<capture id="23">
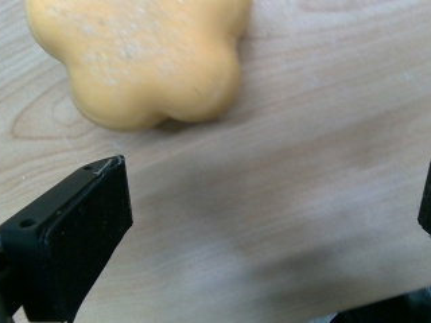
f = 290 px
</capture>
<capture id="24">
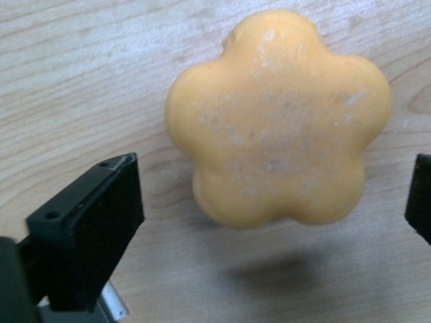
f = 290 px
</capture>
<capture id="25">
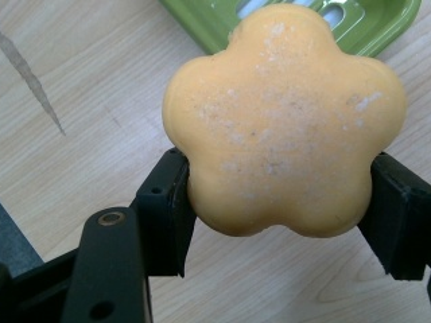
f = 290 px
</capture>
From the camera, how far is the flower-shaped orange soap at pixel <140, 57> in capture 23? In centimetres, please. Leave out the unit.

8.0

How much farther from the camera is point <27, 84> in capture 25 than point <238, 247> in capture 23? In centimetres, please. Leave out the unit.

7.7

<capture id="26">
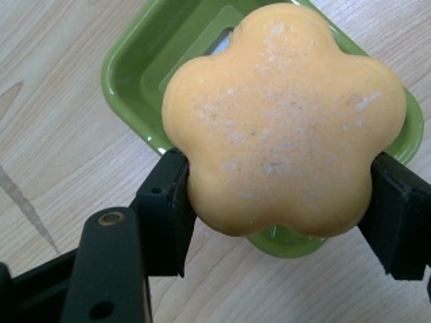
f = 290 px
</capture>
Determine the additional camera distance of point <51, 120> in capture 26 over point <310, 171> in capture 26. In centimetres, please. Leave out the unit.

11.6

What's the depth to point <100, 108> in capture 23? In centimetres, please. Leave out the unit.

8.7

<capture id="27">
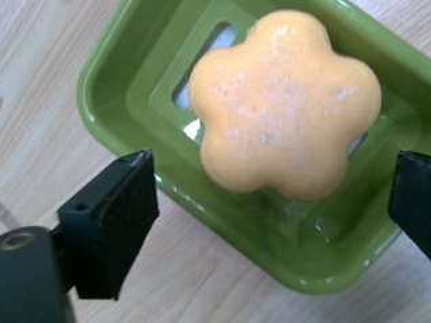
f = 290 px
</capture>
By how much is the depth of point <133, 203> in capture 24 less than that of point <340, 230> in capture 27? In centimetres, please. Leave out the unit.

3.6

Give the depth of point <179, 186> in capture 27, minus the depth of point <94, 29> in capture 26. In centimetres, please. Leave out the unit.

-6.3

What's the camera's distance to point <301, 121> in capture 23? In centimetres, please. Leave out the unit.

11.0

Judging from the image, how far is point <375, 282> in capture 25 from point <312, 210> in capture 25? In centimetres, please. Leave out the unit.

13.5

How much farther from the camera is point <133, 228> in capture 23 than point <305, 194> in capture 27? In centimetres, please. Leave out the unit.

4.2

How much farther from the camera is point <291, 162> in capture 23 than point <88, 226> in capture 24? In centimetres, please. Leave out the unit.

4.5

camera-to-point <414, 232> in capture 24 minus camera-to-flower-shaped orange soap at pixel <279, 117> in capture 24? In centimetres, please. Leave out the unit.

3.4

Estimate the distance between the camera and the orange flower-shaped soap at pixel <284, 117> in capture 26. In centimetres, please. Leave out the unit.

6.8

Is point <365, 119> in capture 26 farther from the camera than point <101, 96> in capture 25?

No.

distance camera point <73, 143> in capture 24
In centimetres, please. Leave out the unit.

11.9

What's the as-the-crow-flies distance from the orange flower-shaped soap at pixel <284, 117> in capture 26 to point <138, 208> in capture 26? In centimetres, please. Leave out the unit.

4.2

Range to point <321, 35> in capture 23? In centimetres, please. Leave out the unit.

10.2

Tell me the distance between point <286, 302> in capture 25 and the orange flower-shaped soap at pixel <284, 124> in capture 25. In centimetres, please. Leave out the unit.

15.5

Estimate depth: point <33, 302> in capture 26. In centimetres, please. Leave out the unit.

6.5

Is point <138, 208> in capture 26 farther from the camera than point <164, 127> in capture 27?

No.

